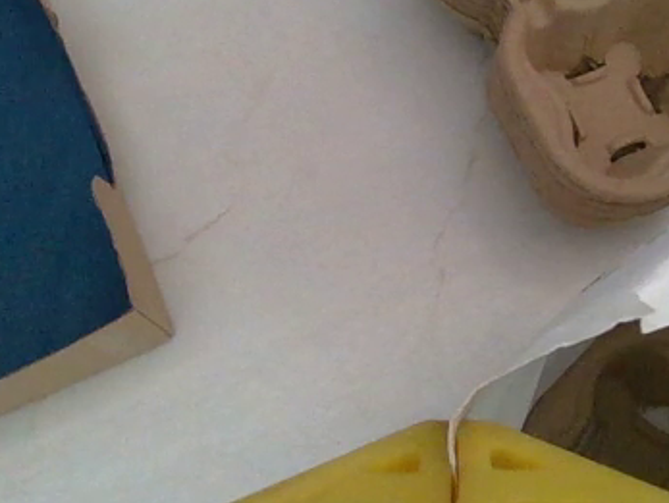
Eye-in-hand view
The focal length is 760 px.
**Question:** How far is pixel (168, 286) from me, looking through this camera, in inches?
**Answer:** Pixel (168, 286) sits about 14.5 in away.

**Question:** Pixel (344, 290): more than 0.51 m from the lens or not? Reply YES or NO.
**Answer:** NO

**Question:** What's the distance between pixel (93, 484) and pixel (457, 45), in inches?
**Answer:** It comes to 10.7 in.

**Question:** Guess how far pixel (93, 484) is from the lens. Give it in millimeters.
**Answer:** Around 347 mm.

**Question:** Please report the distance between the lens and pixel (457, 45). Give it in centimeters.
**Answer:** The depth is 39.8 cm.

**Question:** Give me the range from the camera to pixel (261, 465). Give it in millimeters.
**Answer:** 346 mm.

